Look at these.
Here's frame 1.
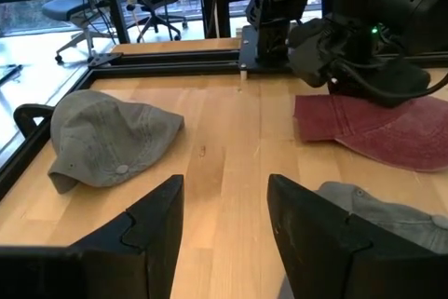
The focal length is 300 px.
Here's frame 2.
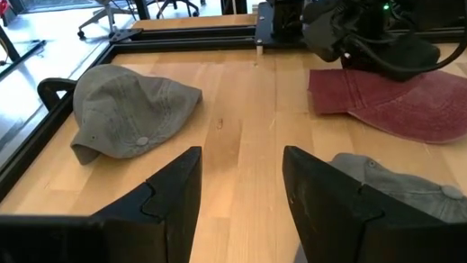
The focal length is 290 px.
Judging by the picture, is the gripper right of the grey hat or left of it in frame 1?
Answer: right
